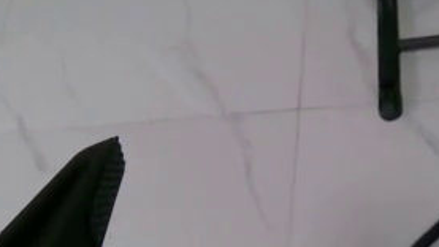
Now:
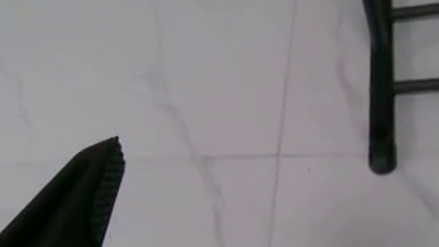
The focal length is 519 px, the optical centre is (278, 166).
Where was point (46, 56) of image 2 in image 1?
[85, 33]
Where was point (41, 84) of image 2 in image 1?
[82, 58]
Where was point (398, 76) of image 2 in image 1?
[402, 35]
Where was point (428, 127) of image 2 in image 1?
[431, 79]
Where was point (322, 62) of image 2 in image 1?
[335, 27]
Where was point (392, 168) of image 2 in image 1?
[398, 115]
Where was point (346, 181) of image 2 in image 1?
[359, 128]
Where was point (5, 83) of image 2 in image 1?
[49, 59]
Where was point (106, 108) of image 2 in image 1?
[143, 76]
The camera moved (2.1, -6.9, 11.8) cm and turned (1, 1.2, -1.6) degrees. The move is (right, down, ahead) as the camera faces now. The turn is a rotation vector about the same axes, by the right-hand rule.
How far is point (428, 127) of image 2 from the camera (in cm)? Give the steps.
Same point in image 1: (431, 79)
Lens distortion: small
Corrected for the turn = (431, 79) rotated by (-1, -1.2, 1.6) degrees = (421, 93)
Disparity in y = 93 - 127 = -34 px
Pixels from centre = 93 - 166 = -73 px
Depth = (focal length · move down - pixels from centre · move ahead) / disparity = (519 · (-6.9) - (-73) · 11.8) / (-34) = (-3581.1 - (-861.4)) / (-34) = -2719.7 / (-34) = 80.0 cm
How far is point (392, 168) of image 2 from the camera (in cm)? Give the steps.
Same point in image 1: (398, 115)
Lens distortion: small
Corrected for the turn = (398, 115) rotated by (-1, -1.2, 1.6) degrees = (388, 128)
Disparity in y = 128 - 168 = -40 px
Pixels from centre = 128 - 166 = -38 px
Depth = (focal length · move down - pixels from centre · move ahead) / disparity = (519 · (-6.9) - (-38) · 11.8) / (-40) = (-3581.1 - (-448.4)) / (-40) = -3132.7 / (-40) = 78.3 cm
